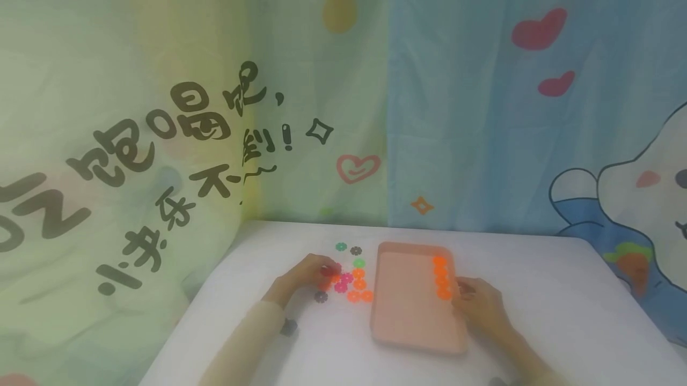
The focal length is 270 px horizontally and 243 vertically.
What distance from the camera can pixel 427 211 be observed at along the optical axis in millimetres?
736

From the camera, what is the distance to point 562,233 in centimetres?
72.4

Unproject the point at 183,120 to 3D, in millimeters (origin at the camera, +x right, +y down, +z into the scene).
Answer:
(-304, -164, 536)

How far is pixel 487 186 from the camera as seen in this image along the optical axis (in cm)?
64.9

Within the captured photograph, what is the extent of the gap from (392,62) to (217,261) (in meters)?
0.68

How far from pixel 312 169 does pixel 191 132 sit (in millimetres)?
311

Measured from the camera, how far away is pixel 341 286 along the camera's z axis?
0.65 m

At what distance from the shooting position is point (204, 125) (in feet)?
1.80

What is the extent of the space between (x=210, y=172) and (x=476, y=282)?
630 mm

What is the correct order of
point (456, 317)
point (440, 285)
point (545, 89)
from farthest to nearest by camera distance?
point (440, 285)
point (456, 317)
point (545, 89)

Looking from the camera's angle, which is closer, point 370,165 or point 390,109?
point 390,109

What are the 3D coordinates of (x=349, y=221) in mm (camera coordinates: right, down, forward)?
(50, 100, 858)

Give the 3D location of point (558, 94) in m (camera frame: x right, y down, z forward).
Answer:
(0.429, -0.211, 0.507)

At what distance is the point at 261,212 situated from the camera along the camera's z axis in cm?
84.8

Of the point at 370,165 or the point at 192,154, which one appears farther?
the point at 370,165

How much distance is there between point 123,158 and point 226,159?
194mm

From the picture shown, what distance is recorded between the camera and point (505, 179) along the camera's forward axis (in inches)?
24.91

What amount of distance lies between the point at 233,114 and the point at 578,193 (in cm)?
84.2

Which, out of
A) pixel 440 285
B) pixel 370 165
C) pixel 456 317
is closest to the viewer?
pixel 456 317

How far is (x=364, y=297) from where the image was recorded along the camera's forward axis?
61.8 cm

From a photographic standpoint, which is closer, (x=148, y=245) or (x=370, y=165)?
(x=148, y=245)

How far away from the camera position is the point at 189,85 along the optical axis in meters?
0.50

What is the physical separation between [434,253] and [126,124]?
2.390ft
